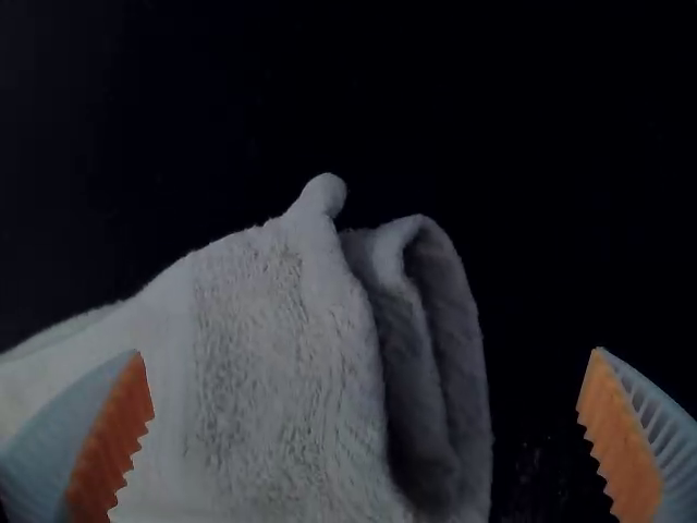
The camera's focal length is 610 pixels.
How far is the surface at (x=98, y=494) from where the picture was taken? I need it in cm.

10.0 centimetres.

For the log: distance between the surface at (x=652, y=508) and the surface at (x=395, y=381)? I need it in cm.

7.0 centimetres.

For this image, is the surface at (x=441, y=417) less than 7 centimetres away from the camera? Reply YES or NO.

NO.

